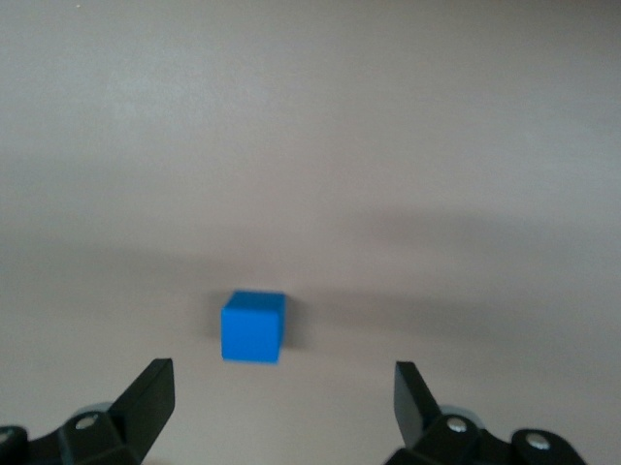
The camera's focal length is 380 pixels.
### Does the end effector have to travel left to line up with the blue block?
yes

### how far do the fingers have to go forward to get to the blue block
0.15 metres

